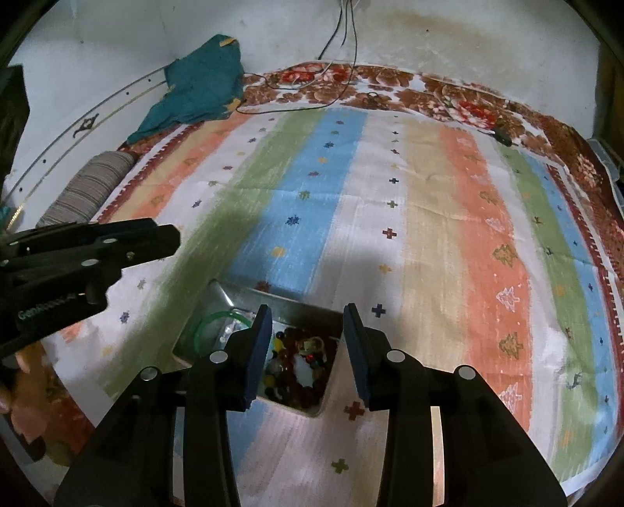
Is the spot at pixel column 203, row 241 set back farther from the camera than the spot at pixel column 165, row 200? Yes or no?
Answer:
no
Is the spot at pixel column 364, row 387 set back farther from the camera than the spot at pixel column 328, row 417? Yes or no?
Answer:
no
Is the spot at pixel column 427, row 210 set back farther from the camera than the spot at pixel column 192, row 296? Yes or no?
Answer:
yes
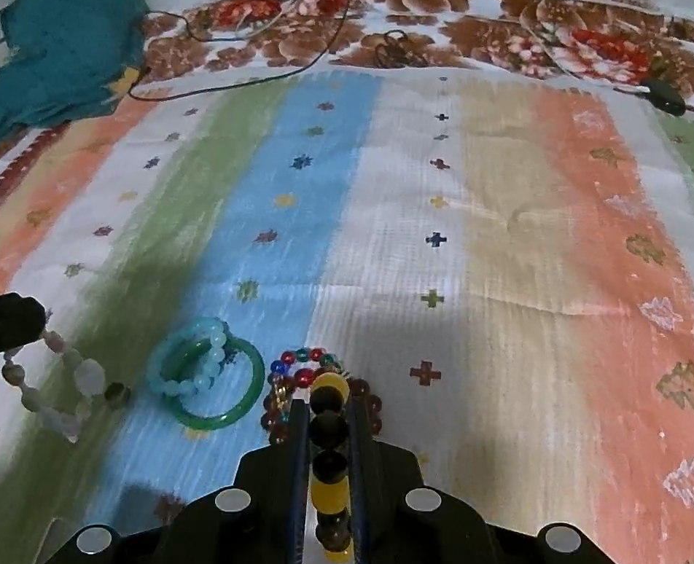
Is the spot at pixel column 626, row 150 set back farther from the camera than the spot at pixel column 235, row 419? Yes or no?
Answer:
yes
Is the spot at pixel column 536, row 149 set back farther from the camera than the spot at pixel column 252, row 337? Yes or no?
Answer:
yes
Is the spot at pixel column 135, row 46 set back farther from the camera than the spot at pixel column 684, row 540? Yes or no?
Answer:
yes
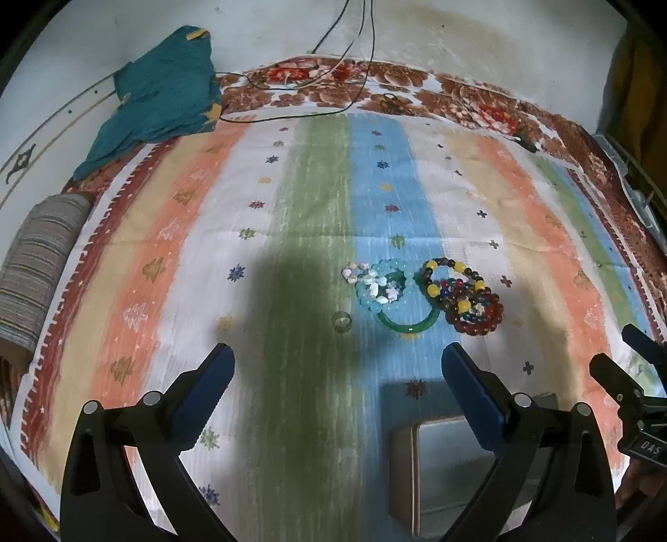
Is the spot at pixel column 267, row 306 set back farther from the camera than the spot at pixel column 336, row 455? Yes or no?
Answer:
yes
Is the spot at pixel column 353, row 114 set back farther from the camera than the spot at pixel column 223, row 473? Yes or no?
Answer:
yes
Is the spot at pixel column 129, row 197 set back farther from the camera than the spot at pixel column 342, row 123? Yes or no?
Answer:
no
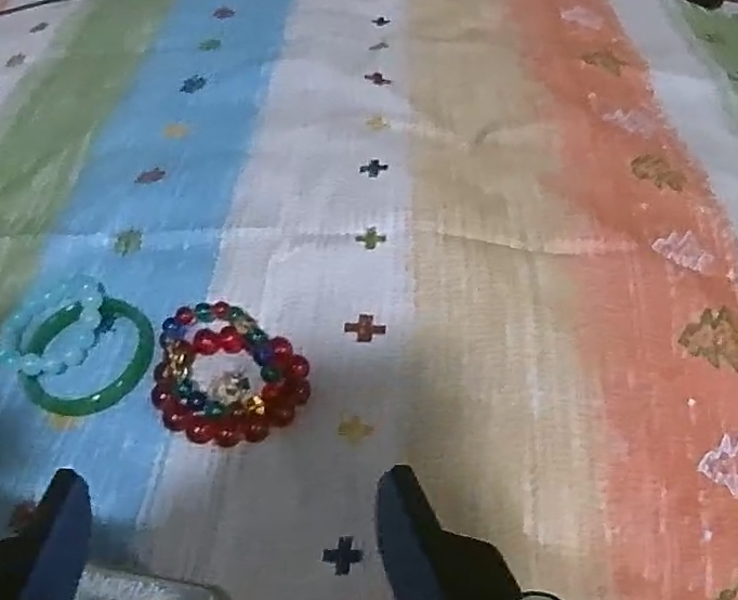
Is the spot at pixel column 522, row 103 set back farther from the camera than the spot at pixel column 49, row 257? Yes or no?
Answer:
yes
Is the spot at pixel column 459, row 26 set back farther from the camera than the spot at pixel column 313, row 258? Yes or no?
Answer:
yes
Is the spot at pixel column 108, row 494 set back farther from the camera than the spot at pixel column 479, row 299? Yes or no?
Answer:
no
